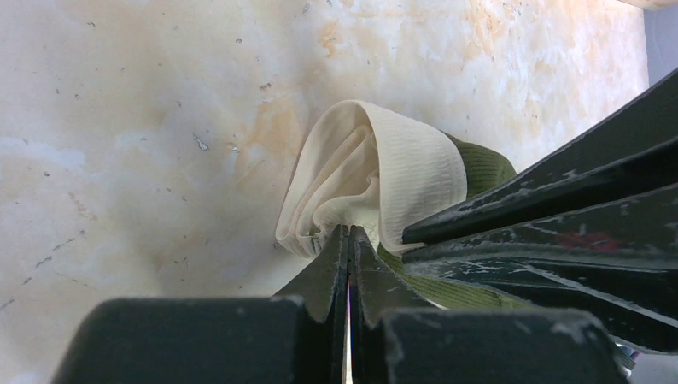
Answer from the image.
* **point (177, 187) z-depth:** 12 cm
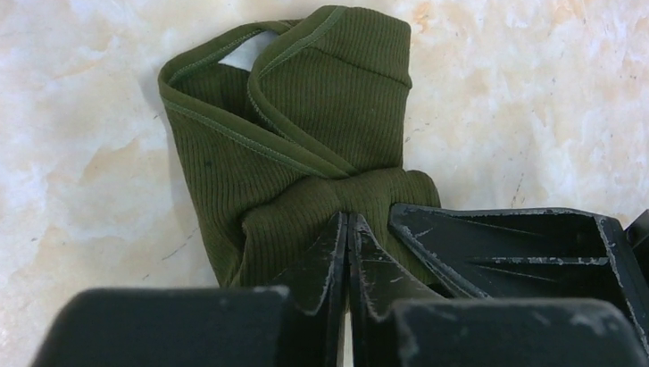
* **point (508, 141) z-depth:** 22 cm
